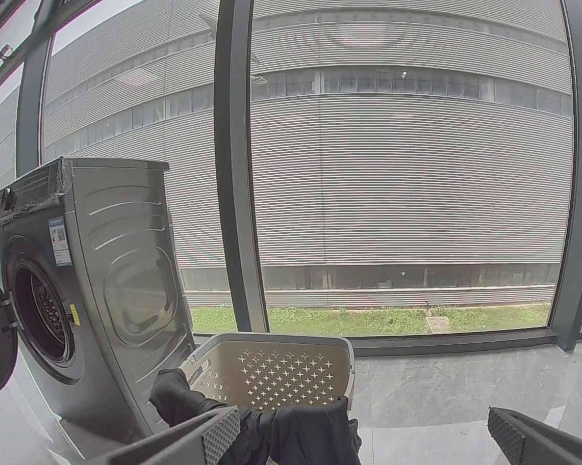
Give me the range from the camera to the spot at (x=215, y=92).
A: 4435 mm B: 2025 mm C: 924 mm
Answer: C
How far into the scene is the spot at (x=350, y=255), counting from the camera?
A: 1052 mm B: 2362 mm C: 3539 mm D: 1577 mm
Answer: A
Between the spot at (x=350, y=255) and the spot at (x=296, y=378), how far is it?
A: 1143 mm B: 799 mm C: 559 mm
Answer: C
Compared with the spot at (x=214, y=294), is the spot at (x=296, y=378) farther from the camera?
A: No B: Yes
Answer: A
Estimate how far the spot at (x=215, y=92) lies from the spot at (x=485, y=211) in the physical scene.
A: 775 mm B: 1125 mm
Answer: B
